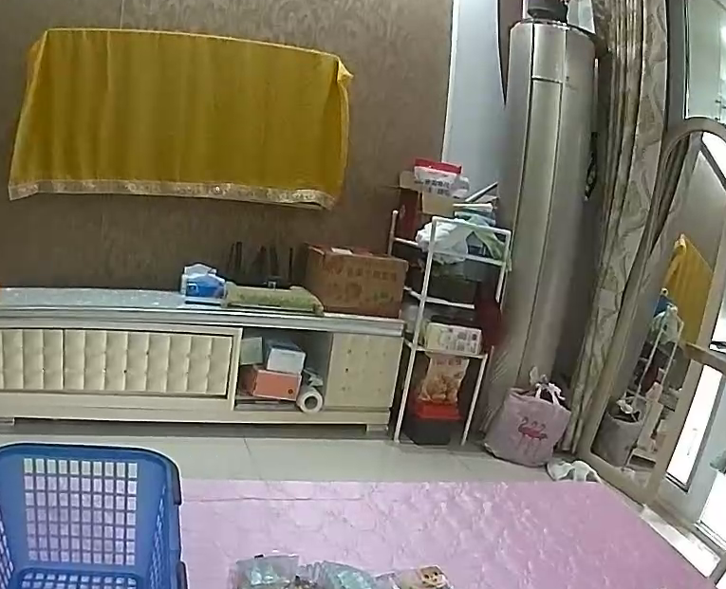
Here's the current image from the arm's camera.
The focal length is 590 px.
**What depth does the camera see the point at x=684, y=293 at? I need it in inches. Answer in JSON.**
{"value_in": 109.0}

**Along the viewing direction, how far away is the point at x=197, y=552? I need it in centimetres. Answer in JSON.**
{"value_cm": 54.1}

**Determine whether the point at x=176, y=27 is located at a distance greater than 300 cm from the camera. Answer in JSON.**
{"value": false}

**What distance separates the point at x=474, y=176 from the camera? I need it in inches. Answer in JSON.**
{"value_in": 93.2}

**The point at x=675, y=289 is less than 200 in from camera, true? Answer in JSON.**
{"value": true}

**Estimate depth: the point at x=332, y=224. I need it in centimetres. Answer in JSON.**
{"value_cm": 219.0}

